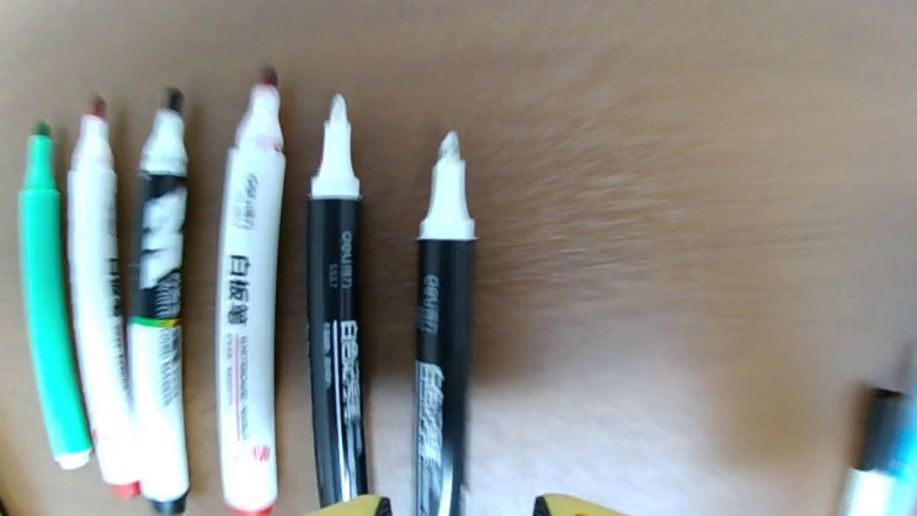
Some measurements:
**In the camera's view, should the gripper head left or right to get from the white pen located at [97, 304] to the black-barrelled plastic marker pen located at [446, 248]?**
right

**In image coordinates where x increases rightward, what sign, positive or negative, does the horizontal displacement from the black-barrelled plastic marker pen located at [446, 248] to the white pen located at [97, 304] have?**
negative

